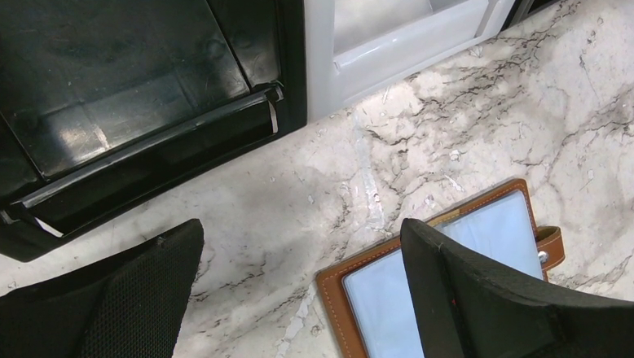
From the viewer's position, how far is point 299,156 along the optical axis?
18.9 centimetres

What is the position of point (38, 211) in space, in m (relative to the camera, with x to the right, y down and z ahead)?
(-0.090, 0.011, 0.114)

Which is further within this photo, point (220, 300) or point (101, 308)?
point (220, 300)

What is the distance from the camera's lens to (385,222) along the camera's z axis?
8.24 inches

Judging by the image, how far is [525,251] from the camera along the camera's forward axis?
228 millimetres

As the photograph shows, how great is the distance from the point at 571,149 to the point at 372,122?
166mm

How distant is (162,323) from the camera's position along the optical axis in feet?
0.36

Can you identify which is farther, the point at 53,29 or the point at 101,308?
the point at 53,29

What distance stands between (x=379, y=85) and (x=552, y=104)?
16.6 centimetres

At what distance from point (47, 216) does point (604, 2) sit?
0.36 metres

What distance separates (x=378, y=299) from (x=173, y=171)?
0.431 feet

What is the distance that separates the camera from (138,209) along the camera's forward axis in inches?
6.50

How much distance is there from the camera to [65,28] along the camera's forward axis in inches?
5.86

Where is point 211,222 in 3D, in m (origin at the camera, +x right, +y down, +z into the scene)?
(-0.053, 0.022, 0.176)

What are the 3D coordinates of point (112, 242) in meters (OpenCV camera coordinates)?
(-0.094, 0.029, 0.162)

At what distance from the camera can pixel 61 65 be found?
149 mm

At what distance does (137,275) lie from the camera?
9.3cm

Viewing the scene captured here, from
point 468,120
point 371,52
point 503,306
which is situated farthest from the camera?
point 468,120

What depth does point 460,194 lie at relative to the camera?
0.23 m

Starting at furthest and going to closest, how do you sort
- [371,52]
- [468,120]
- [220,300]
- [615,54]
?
[615,54]
[468,120]
[220,300]
[371,52]

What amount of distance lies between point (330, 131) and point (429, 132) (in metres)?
0.07

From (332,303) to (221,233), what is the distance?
73 mm

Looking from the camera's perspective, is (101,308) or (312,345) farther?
(312,345)
